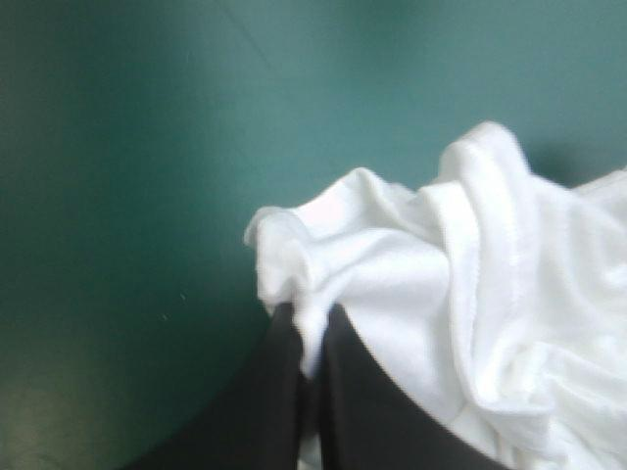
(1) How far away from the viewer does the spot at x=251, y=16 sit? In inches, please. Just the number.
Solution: 11.4
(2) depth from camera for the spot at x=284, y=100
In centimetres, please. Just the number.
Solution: 28.4
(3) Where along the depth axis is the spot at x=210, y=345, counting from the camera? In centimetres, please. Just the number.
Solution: 25.6
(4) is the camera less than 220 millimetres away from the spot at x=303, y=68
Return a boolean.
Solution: False
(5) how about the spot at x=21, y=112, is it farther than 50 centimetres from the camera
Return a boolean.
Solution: False
